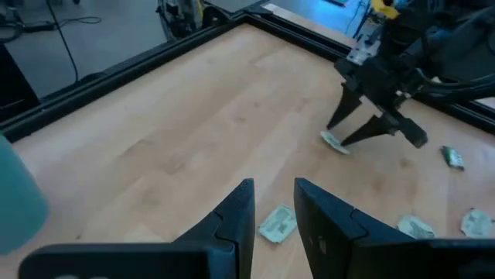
how much further forward from the fingertips to the pale green packet at (279, 225)
In millimetres, please.
Answer:
149 mm
Before grasping, in my camera's picture, do I need to go up or down to point straight at the pale green packet at (279, 225)?
Answer:
down
In which lateral direction, left or right, does the pale green packet at (279, 225) sit relative to the gripper?
Answer:
right
